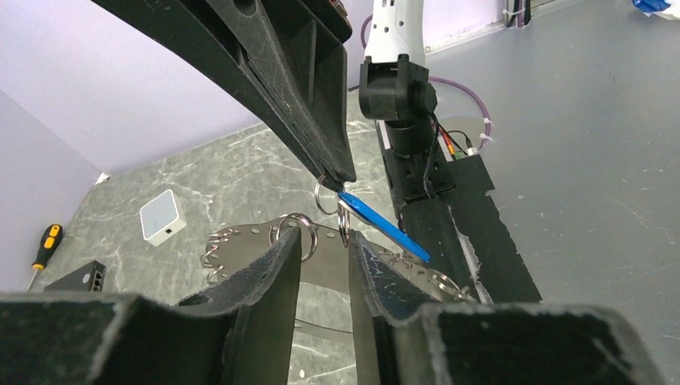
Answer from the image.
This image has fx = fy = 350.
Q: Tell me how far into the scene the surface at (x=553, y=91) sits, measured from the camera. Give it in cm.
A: 50.3 centimetres
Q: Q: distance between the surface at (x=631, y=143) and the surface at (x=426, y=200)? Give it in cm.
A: 24.7 centimetres
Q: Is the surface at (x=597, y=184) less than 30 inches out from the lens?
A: yes
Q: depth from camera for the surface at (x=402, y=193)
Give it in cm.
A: 46.7 centimetres
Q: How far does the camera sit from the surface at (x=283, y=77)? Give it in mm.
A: 137 millimetres
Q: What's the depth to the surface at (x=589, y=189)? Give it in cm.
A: 38.5 centimetres
